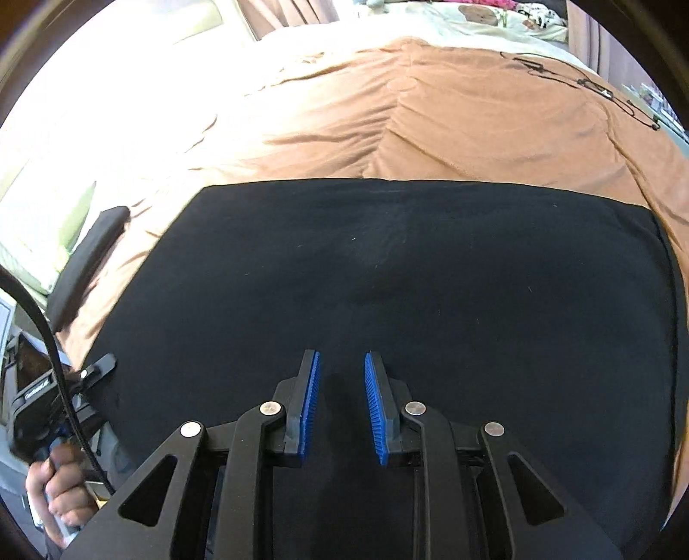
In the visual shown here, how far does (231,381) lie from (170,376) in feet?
0.178

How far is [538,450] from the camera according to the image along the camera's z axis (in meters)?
0.085

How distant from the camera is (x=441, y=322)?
136mm

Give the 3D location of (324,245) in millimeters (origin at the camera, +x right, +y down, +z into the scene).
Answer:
(-12, -29, 184)

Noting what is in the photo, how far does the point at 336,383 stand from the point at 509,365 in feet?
0.293

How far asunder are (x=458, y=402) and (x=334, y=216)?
152 mm

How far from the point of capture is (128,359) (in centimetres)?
16.7

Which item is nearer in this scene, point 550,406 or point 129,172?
point 550,406

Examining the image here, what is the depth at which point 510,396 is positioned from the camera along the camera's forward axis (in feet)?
0.344

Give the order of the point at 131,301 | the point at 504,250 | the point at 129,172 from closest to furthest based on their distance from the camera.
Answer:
the point at 504,250 → the point at 131,301 → the point at 129,172

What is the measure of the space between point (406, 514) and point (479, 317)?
0.106 m

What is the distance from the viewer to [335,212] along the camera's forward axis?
0.200 metres

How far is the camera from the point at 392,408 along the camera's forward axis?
77 mm

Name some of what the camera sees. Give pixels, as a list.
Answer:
- black cable [581,77]
- brown blanket [452,125]

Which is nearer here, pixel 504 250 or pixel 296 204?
pixel 504 250

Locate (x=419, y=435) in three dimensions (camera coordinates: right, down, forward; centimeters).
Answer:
(2.3, 4.3, 6.8)

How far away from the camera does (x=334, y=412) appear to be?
12.3cm

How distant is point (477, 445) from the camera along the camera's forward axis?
62 millimetres
